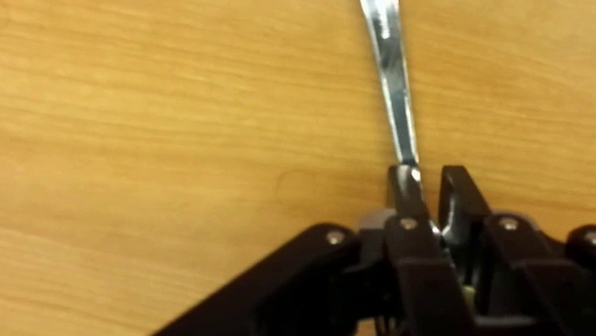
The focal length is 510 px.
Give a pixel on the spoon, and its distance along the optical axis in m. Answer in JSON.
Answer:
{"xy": [384, 28], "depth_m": 0.172}

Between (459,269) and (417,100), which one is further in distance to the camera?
(417,100)

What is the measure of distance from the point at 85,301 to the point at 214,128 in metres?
0.082

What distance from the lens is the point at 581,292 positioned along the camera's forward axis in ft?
0.298

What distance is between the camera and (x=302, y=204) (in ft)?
0.613

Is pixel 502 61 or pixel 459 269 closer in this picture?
pixel 459 269

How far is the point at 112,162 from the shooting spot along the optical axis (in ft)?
0.626

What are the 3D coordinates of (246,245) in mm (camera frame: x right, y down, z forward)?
(-19, 28, 191)

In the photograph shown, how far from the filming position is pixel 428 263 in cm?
10.2

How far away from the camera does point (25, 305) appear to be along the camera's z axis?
0.661 ft

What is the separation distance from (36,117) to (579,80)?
0.196 meters

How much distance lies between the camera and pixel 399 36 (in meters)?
0.172

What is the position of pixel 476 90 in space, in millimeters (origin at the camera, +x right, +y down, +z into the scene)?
(64, -28, 177)

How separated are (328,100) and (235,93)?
0.034 metres

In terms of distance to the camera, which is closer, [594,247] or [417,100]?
[594,247]

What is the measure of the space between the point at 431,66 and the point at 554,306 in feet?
0.355

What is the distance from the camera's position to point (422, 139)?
181 mm

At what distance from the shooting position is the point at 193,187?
0.190m
